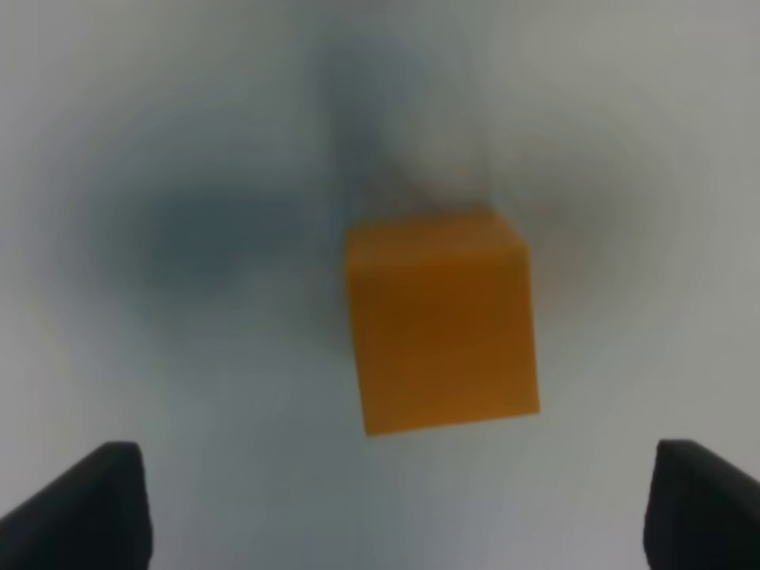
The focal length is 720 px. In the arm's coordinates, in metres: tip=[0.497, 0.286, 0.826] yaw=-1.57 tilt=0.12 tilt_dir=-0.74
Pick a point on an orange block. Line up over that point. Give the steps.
Orange block: at (442, 311)
Where the gripper would land: (387, 371)
Gap right in the picture ≈ 0.012 m
Gap up in the picture ≈ 0.013 m
Picture right, in the arm's axes = (cos(yaw), sin(yaw)) = (cos(-1.57), sin(-1.57)) = (0.001, -1.000)
Picture up, in the arm's axes = (-sin(yaw), cos(yaw)) = (1.000, 0.001)
Move = gap right × picture right + gap up × picture up = 0.012 × (0.001, -1.000) + 0.013 × (1.000, 0.001) = (0.013, -0.012) m
Goal = tip + move = (0.497, 0.286) + (0.013, -0.012) = (0.510, 0.274) m
Distance to move = √(0.013² + (-0.012)²) = 0.018 m
Lined up already (within 0.02 m)? 0.018 < 0.02, so yes
